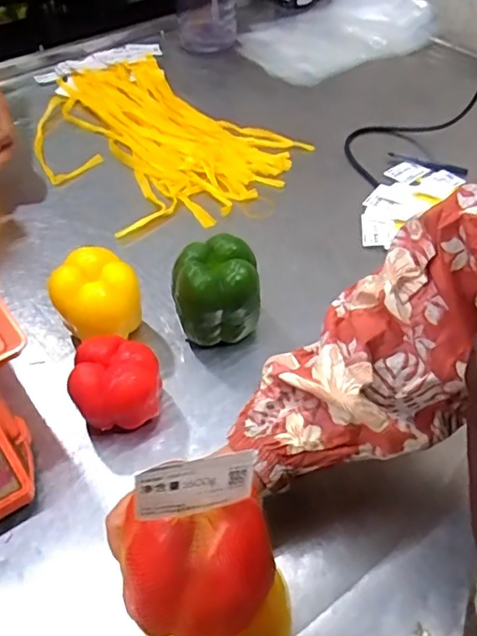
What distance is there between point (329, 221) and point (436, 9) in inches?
22.83

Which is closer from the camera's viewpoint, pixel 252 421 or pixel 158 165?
pixel 252 421

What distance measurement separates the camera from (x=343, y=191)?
0.771m

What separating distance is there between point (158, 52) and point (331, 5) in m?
0.383

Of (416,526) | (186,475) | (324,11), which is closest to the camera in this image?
(186,475)

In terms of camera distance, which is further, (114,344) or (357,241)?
(357,241)

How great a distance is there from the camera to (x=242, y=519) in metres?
0.292

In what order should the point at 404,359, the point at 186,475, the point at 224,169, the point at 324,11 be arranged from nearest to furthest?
the point at 186,475
the point at 404,359
the point at 224,169
the point at 324,11

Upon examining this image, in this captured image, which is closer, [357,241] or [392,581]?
[392,581]

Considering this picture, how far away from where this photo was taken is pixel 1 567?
42.7 cm

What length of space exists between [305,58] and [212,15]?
0.199 meters

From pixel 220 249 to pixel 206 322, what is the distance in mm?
73

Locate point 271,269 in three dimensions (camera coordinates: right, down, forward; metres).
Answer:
(0.039, -0.057, 0.670)

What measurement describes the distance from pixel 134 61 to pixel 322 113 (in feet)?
1.169

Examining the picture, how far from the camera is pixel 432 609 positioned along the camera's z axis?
40.8 centimetres

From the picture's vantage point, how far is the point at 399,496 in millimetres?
482

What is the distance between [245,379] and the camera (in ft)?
1.819

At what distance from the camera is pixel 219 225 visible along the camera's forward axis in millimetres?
724

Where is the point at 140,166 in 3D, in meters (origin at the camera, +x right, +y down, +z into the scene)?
(-0.140, -0.215, 0.800)

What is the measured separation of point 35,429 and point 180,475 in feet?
0.945

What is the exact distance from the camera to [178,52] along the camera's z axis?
41.51 inches

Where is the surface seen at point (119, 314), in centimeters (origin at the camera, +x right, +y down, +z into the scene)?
(-11.8, -0.3, 54.9)

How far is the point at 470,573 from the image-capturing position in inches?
16.76
